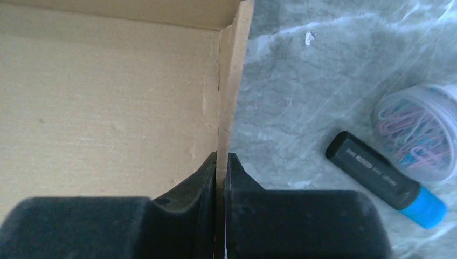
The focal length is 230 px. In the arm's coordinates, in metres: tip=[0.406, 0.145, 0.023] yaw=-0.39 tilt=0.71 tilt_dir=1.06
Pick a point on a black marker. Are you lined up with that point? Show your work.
Black marker: pixel (364, 164)
Spot straight below the gripper: (222, 152)
Gap right in the picture ≈ 0.099 m
Gap up in the picture ≈ -0.009 m
Picture right, in the arm's axes = (cos(yaw), sin(yaw)) = (cos(-0.39), sin(-0.39)) = (0.925, -0.380)
Picture up, in the arm's axes = (-sin(yaw), cos(yaw)) = (0.380, 0.925)
Move = gap right × picture right + gap up × picture up = 0.099 × (0.925, -0.380) + (-0.009) × (0.380, 0.925) = (0.088, -0.046) m
Goal = tip + move = (0.406, 0.145) + (0.088, -0.046) = (0.494, 0.099) m
Distance to move = √(0.088² + (-0.046)²) = 0.099 m
Lined up (within 0.02 m)? 0.099 ≥ 0.02, so no
